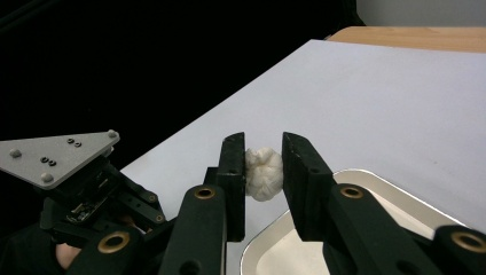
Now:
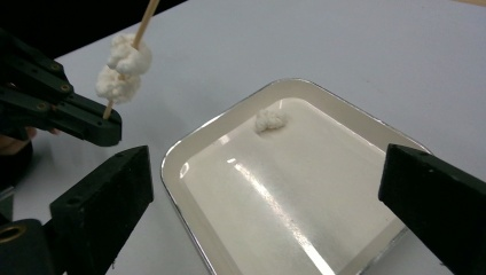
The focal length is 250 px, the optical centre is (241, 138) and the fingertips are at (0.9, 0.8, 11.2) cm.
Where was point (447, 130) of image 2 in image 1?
out of view
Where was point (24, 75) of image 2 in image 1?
[131, 210]
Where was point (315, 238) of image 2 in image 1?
out of view
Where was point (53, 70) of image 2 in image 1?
[151, 202]
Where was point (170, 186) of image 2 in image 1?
out of view
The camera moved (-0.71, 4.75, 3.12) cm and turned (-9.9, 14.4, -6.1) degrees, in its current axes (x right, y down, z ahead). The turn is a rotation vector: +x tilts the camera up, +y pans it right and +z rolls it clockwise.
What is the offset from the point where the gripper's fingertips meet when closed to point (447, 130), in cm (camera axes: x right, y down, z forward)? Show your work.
Same point in image 1: out of view, so can't triangulate
Depth ≈ 18.2 cm
Right of the camera ≈ 15.2 cm
Down from the camera ≈ -0.6 cm
Offset = (right, down, depth) − fingertips = (15.2, -0.6, 18.2) − (0.9, 0.8, 11.2) = (14.3, -1.4, 7.0) cm
Is that point where the fingertips would close? no
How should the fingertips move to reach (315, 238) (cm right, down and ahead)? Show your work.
Same point in image 1: out of view, so can't triangulate
Depth ≈ 15.0 cm
Right of the camera = (x − centre x) × depth ÷ focal length = (315 − 241) × 15.0 ÷ 250 = 4.4 cm
Down from the camera = (y − centre y) × depth ÷ focal length = (238 − 138) × 15.0 ÷ 250 = 6.0 cm
Offset = (right, down, depth) − fingertips = (4.4, 6.0, 15.0) − (0.9, 0.8, 11.2) = (3.5, 5.2, 3.8) cm
Is that point where the fingertips would close? no
